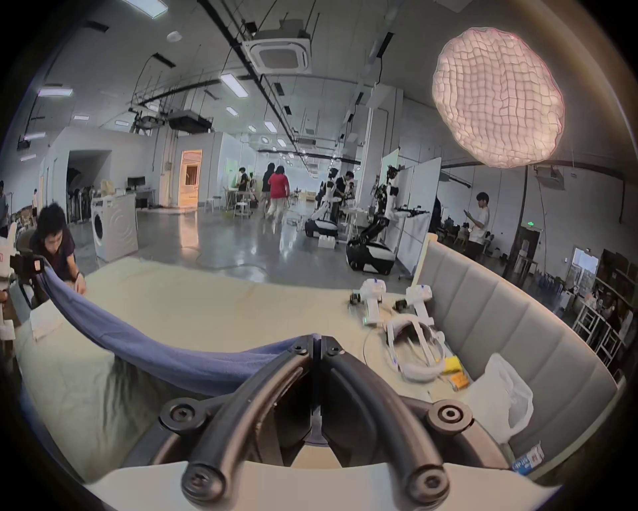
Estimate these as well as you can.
measured distance pixel (217, 135) to pixel (233, 246) (feet): 17.4
range to pixel (233, 246) (feet): 9.4
pixel (237, 101) camera range (feet): 15.2
camera-to-pixel (293, 280) distance (feet): 6.8
pixel (206, 211) vs pixel (283, 153) farther: pixel (283, 153)
pixel (424, 147) distance from viewpoint (feet): 17.3
